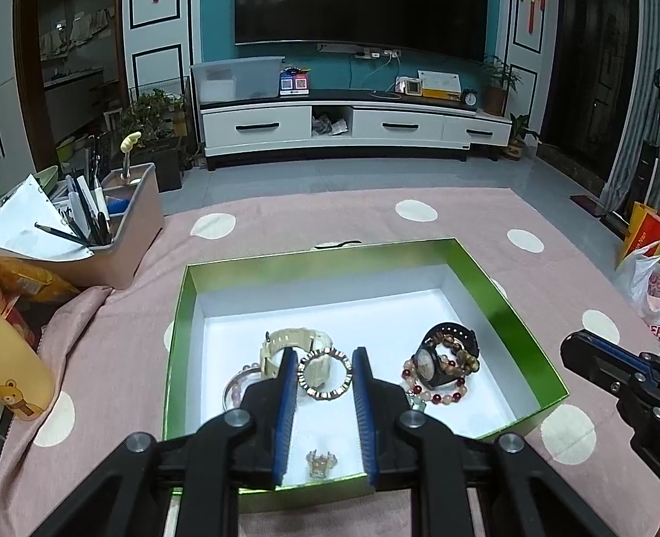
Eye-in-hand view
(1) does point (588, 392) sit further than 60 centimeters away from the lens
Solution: No.
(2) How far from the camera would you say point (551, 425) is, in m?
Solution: 0.231 meters.
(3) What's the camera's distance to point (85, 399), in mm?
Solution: 231 millimeters.
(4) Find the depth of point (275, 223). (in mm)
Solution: 473 millimeters.
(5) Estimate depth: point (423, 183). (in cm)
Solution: 170.0 centimeters.
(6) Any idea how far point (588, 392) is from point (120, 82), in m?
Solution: 2.377 meters.
